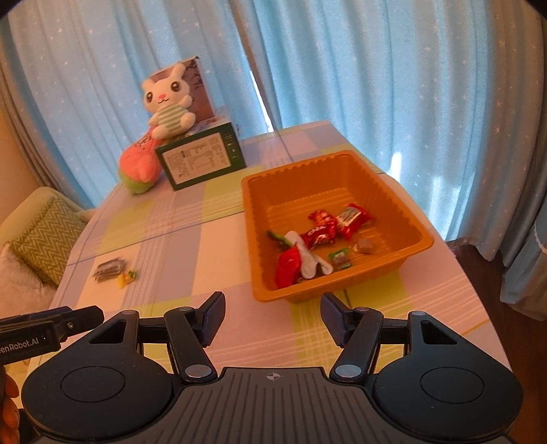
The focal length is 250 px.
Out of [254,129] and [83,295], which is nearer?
[83,295]

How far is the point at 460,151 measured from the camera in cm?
71.2

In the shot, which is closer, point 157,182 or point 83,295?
point 83,295

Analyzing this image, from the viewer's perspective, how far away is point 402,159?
0.863 m

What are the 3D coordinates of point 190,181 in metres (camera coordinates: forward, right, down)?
(0.620, -0.206, -0.140)

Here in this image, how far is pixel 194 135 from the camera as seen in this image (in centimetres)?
55.2

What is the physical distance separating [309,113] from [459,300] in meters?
0.764

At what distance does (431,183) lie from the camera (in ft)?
2.804

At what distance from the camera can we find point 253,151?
69.1 cm

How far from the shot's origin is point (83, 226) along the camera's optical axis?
1096 millimetres

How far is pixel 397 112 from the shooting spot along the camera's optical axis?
73.9 centimetres

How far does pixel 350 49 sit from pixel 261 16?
299 mm

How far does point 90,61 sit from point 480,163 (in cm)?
166.0

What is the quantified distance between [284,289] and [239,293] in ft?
0.363

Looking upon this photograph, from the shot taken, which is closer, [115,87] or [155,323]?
[155,323]

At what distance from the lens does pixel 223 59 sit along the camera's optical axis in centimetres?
64.7

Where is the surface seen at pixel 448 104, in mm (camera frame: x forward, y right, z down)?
(628, 592, -445)

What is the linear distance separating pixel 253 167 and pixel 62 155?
1.260 metres

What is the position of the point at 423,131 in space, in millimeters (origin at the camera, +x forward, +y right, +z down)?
(753, 543, -377)

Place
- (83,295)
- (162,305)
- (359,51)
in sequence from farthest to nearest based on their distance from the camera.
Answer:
(359,51)
(83,295)
(162,305)

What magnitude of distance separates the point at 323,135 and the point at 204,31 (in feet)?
1.661

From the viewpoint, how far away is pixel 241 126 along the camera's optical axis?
2.604 ft

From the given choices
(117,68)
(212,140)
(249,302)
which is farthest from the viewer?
(117,68)
